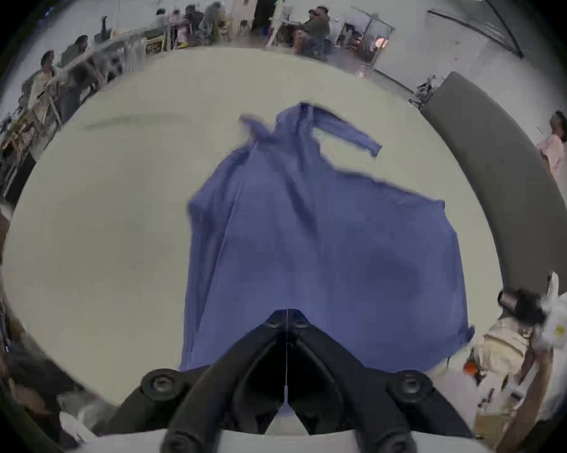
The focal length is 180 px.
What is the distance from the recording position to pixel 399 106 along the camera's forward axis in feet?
2.379

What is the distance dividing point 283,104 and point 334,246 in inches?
14.77

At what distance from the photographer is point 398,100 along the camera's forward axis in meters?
0.831

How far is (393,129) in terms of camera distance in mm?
503

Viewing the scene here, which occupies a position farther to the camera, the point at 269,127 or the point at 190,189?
the point at 269,127

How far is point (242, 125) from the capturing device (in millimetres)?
320

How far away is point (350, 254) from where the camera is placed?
0.858 ft

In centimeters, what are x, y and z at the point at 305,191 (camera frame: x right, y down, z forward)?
(3.6, -5.7, 28.9)

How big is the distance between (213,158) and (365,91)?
84.6cm

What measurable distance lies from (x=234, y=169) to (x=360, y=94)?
73.0 centimetres

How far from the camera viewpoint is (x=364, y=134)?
408mm

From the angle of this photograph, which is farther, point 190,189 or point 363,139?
point 363,139

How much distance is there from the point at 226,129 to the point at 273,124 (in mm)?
101

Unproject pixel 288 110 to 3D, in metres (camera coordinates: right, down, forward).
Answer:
(0.011, -0.280, 0.372)

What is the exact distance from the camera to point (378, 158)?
0.376 metres

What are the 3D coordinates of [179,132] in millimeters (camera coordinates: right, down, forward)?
(-205, -186, 282)

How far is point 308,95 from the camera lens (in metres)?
0.453

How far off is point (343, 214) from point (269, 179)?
133mm

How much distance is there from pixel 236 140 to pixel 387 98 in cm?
99.5

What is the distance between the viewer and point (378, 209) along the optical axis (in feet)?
0.971
